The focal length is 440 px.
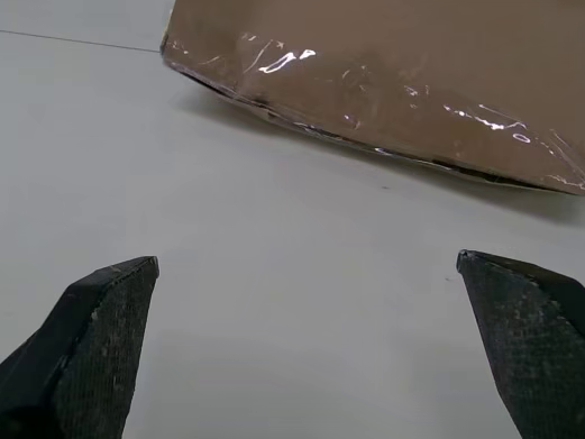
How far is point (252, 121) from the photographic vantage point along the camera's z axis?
0.777 feet

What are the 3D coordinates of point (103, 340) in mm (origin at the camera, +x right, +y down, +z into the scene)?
(-31, 20, 71)

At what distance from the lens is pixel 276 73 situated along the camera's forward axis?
209 millimetres

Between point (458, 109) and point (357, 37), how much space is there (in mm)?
56

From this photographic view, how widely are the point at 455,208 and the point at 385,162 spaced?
0.136ft

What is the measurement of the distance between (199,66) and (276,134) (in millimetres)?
51

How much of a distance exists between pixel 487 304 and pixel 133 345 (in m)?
0.072

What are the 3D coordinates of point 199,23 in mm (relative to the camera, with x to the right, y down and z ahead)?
(-45, -95, 212)

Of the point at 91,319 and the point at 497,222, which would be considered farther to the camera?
the point at 497,222

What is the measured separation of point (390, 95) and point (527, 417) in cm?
15.6

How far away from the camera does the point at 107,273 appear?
0.082m

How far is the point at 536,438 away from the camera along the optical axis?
0.246 ft

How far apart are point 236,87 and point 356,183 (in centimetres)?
7.4

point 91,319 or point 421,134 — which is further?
point 421,134

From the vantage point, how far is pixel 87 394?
0.065 m

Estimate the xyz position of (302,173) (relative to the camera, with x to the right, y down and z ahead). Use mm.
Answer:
(5, -22, 210)

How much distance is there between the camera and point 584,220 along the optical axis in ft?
0.657

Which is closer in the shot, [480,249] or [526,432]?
[526,432]

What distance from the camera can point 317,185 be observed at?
204mm

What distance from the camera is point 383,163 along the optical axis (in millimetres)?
221

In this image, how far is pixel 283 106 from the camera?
21.2cm
